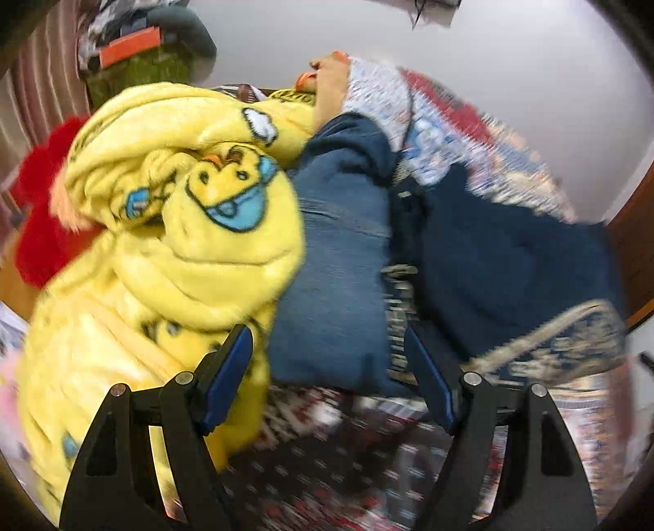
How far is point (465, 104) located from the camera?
0.452m

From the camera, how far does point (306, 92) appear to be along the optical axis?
303 mm

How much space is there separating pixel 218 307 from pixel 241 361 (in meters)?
0.064

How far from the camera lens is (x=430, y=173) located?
349 mm

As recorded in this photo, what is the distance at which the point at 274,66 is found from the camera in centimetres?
95.1

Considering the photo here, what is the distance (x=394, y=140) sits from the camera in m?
0.315

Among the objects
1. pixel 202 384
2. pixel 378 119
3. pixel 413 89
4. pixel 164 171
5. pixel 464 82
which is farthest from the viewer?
pixel 464 82

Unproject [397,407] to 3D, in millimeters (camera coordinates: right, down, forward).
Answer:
(51, 106, 160)

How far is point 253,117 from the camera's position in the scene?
0.196 metres

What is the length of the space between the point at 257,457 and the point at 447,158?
0.452 metres

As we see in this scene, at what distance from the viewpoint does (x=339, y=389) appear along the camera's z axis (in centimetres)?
17.5

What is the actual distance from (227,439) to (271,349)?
0.239ft

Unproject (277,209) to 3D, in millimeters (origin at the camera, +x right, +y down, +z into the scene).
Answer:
(-38, -41, 183)

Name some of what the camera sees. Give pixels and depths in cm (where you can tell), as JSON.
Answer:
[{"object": "folded blue denim garment", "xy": [339, 286], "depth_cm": 18.8}, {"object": "red fuzzy cloth", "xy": [44, 228]}, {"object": "patterned sleeve", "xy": [381, 95], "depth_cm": 30.2}]

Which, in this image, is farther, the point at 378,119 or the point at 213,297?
the point at 378,119

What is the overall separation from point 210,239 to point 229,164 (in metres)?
0.062

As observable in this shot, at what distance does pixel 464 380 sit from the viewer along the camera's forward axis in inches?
2.58

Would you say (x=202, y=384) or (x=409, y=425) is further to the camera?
(x=409, y=425)
